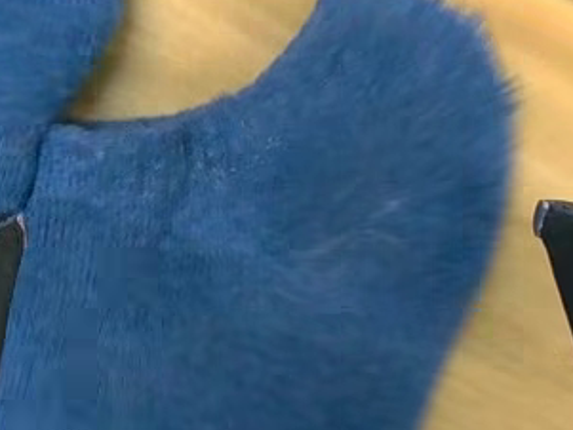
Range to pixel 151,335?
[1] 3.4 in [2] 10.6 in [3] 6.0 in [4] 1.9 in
3
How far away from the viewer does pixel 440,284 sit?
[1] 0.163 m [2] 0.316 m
1
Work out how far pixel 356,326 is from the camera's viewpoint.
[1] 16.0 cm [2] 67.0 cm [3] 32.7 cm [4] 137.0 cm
1
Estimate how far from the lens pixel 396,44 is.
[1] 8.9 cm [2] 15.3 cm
2
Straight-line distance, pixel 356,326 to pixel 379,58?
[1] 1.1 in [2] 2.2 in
2
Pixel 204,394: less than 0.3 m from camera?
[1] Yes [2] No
1
